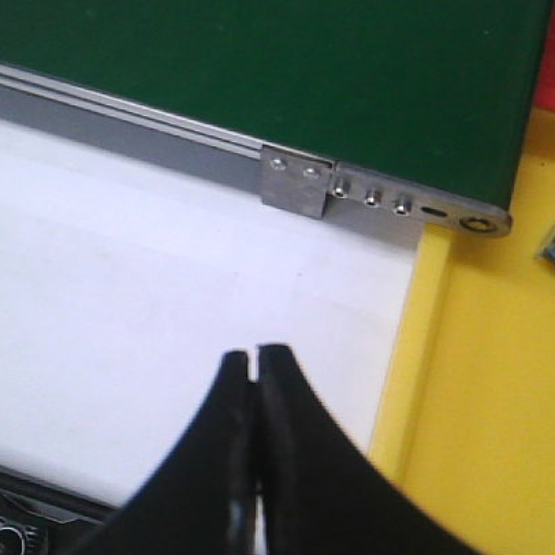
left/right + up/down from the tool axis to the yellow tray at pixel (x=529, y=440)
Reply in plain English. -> For the TCP to aim directly at the yellow tray at pixel (x=529, y=440), the required in-plane correction is 5.0 inches right and 5.5 inches down.
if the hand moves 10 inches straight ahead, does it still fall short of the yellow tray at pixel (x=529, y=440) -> no
